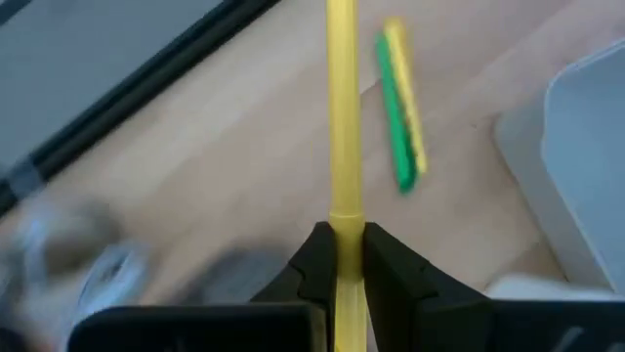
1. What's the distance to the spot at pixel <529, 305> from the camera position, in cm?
3.5
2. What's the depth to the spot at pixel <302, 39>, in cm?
26.7
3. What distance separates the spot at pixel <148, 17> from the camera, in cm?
27.7
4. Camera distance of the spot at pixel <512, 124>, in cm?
24.9
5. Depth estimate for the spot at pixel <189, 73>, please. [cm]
27.5
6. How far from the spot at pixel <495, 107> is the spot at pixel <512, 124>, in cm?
2.0
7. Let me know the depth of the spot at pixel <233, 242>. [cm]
27.5
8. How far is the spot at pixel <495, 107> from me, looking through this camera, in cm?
25.7
